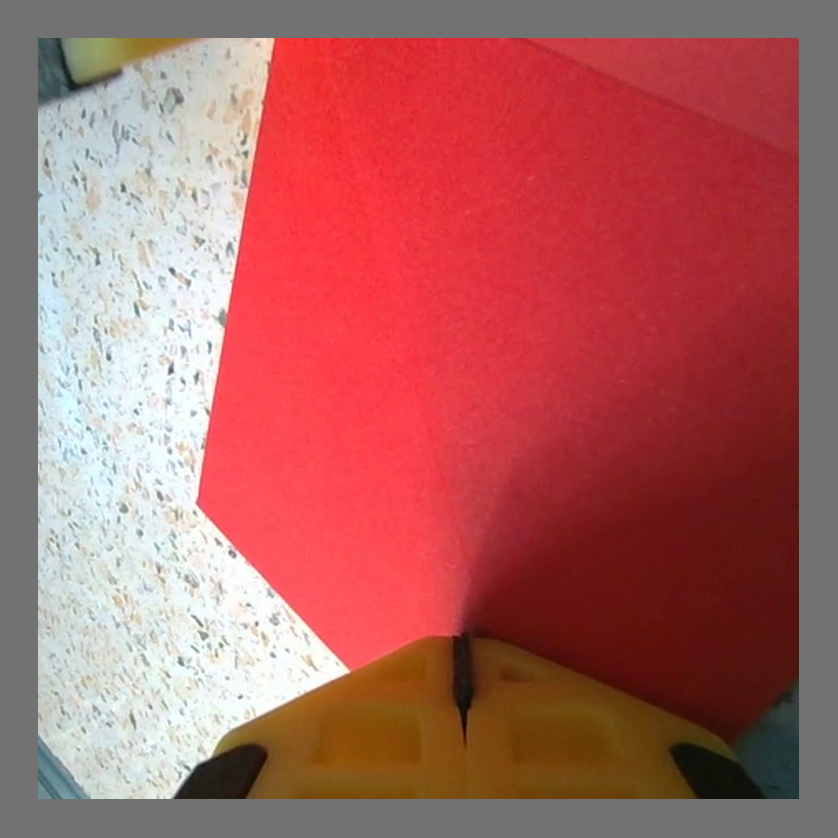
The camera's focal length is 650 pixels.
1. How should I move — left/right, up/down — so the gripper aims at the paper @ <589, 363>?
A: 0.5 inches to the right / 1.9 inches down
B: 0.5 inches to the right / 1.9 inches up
B
